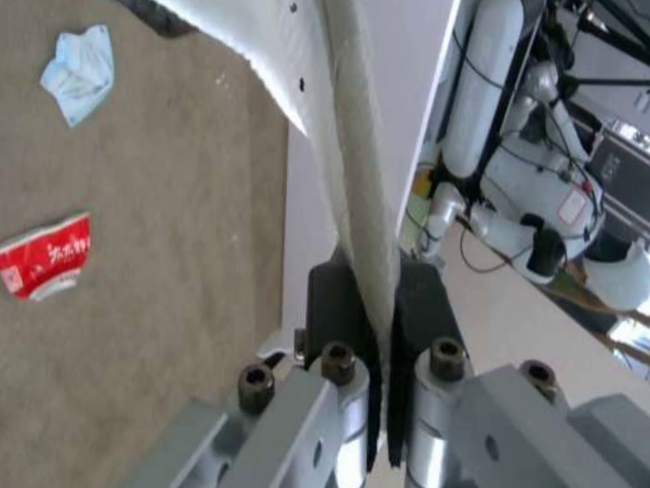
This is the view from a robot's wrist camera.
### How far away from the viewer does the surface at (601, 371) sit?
approximately 6.8 feet

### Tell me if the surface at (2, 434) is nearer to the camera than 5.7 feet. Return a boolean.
true

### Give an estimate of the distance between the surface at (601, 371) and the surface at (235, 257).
approximately 6.2 feet

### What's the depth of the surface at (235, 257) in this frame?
approximately 4.3 feet

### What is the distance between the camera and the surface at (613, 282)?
approximately 4.5 feet

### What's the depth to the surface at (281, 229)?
approximately 4.7 feet

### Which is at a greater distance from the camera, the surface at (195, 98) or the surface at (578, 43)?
the surface at (578, 43)

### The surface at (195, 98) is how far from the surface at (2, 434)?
approximately 2.3 feet

